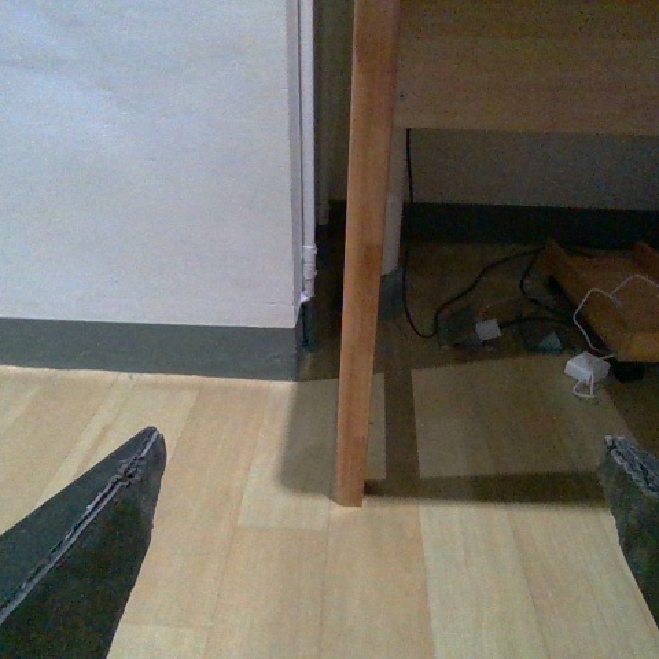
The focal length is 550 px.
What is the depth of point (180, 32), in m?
0.727
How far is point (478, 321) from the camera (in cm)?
117.9
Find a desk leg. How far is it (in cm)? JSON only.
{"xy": [375, 51], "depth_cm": 48.1}
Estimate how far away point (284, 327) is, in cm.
96.6
